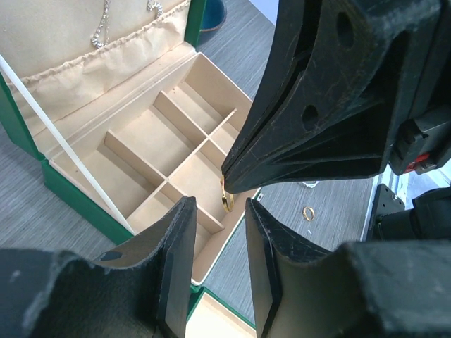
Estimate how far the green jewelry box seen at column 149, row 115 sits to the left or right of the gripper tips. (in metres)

left: 0.090 metres

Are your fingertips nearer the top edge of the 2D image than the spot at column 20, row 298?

yes

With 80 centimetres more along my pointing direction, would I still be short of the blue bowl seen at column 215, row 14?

no

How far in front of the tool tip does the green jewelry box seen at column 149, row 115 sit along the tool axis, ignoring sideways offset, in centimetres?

19.2 centimetres

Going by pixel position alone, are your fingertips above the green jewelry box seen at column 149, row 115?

no

